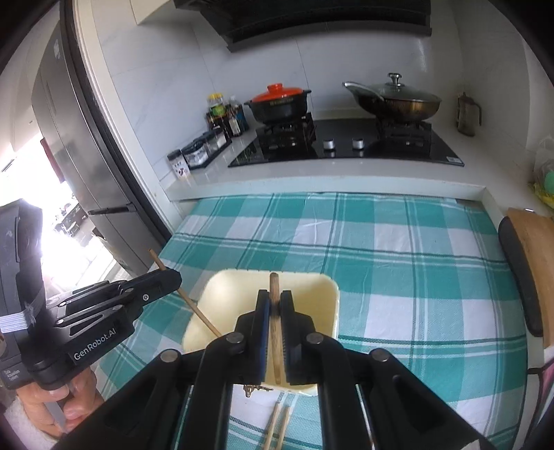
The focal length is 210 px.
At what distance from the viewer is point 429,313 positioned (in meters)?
0.256

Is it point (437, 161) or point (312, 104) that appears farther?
point (312, 104)

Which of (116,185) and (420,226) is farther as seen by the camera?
(116,185)

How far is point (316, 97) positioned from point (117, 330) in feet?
3.467

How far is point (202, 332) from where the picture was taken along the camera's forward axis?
23.4cm

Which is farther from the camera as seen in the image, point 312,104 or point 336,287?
point 312,104

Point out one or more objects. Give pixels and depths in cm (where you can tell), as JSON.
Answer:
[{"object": "fridge", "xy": [79, 145]}, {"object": "pale yellow tray", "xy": [311, 294], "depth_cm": 23.2}]

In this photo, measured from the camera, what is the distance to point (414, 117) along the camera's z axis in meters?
0.450

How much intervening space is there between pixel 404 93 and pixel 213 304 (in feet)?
2.308

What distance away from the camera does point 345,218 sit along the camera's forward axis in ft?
1.481

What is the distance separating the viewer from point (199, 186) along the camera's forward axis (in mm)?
643

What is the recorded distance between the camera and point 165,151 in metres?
0.688

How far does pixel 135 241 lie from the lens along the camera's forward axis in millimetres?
1015

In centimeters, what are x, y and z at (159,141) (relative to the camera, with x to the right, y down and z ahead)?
(-42.5, -36.8, 65.1)

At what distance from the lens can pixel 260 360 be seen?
0.071 metres

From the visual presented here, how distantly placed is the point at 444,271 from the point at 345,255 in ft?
0.661

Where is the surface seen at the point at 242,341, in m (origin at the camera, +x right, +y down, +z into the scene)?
(-0.012, 0.040, 0.076)

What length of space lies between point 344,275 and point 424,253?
16.9 cm
